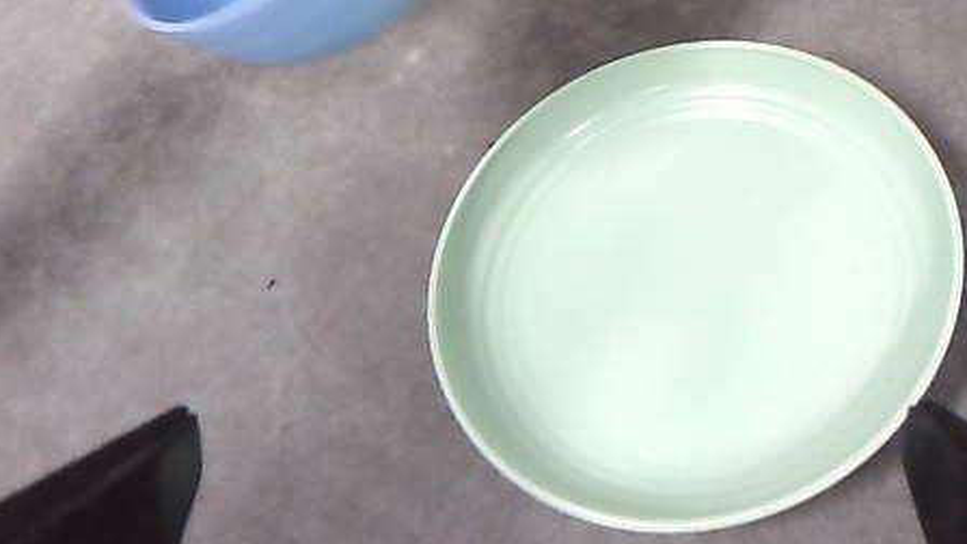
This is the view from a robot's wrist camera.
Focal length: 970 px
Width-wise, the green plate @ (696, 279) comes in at 19.6 cm.
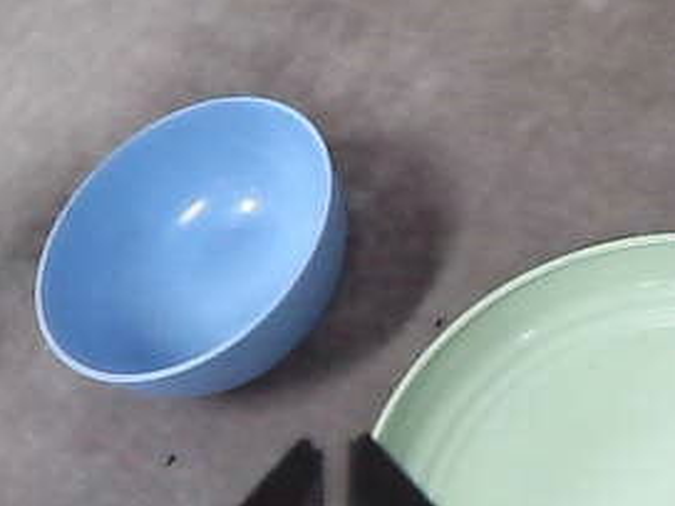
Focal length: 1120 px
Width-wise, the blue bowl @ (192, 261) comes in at 13.0 cm.
